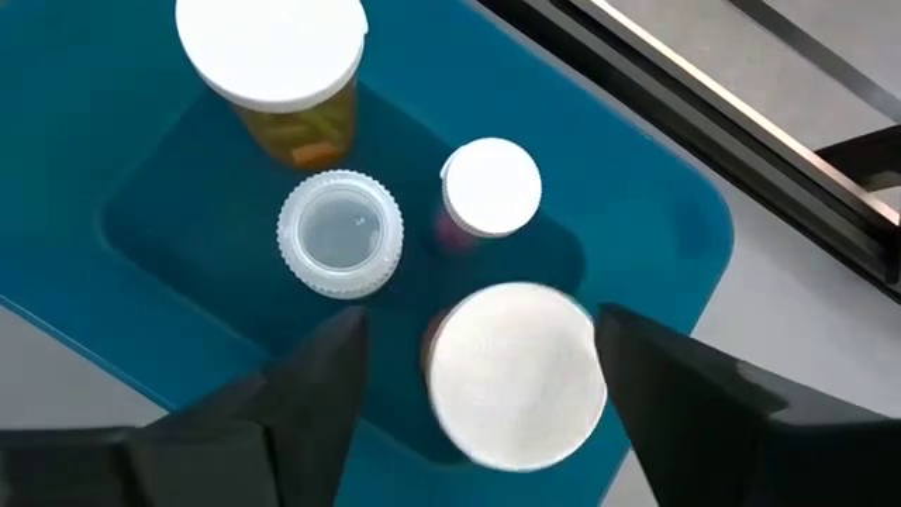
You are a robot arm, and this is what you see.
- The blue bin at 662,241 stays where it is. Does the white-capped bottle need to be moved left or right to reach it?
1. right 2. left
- 1
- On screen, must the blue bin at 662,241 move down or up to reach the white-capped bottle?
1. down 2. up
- 1
